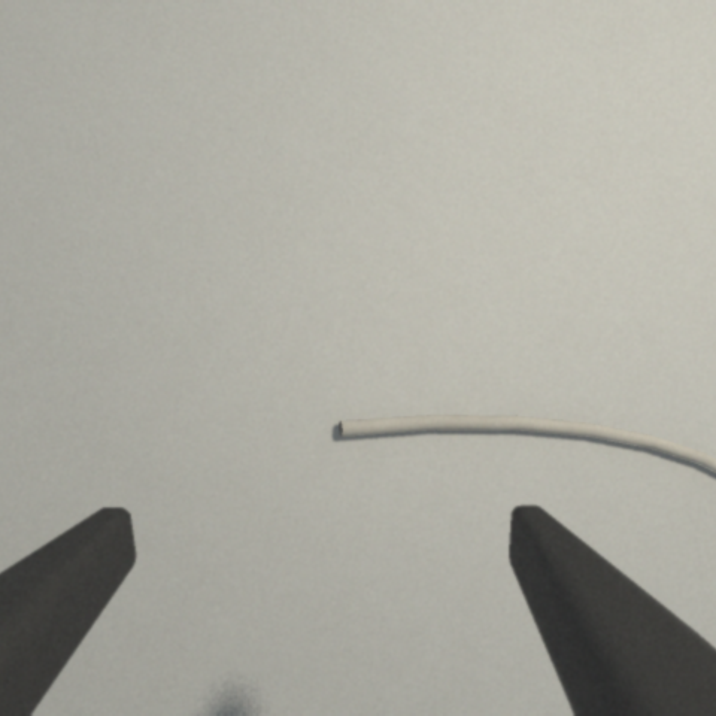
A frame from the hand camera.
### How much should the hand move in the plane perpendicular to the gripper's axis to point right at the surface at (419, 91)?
Relative to where the gripper currently aims, the surface at (419, 91) lies 3.2 cm right and 11.5 cm up.

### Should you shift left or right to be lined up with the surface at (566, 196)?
To reach the surface at (566, 196), the hand has to go right.

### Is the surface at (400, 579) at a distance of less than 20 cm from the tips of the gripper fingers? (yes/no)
Yes

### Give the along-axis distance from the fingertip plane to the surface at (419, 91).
The along-axis distance from the fingertips to the surface at (419, 91) works out to 17.7 cm.

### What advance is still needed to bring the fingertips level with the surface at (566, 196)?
The gripper's remaining advance to be level with the surface at (566, 196) is 17.5 cm.

